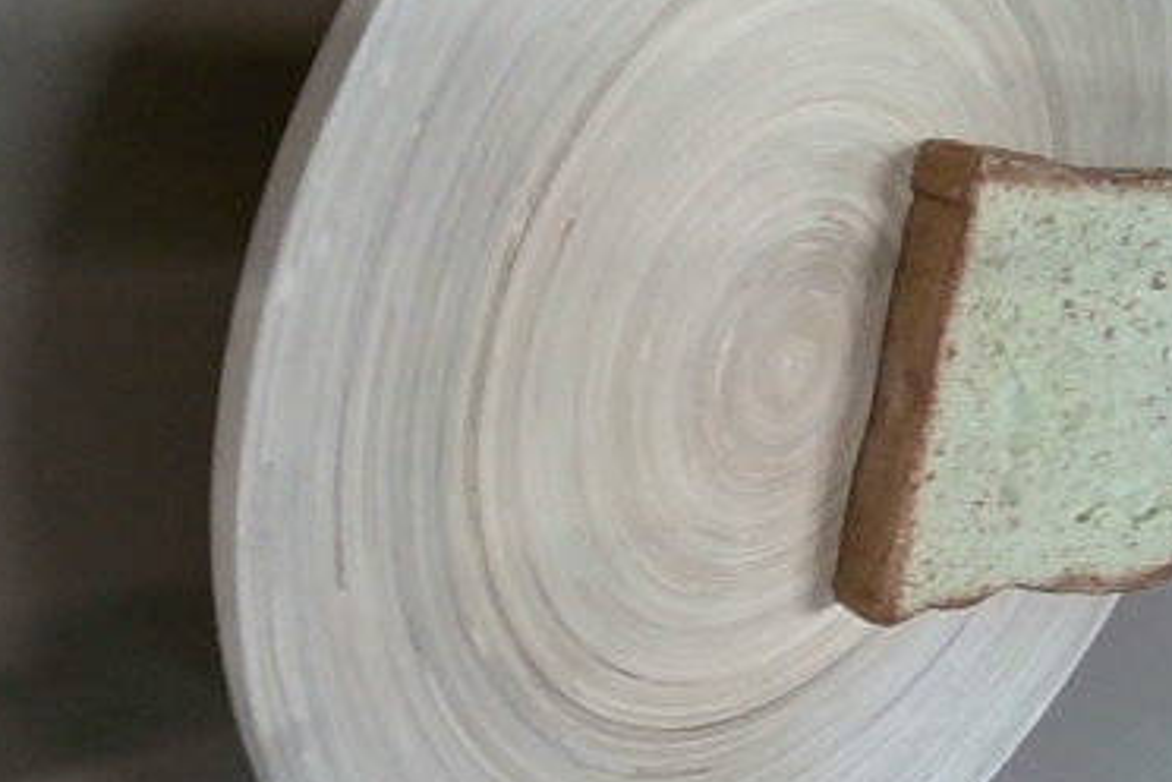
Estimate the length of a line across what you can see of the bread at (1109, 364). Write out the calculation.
Real size ≈ 11.1 cm
Edges: (1065, 591), (1148, 171)
Apparent size = √((1148 − 1065)² + (591 − 171)²) = 428 px
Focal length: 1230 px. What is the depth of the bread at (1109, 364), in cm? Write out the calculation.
Distance = focal length × real size ÷ apparent size = 1230 × 11.1 ÷ 428 = 31.9 cm
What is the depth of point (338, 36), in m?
0.16
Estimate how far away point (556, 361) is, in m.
0.23
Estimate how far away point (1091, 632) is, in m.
0.36
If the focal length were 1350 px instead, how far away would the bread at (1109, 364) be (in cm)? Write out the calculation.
Distance = focal length × real size ÷ apparent size = 1350 × 11.1 ÷ 428 = 35.0 cm
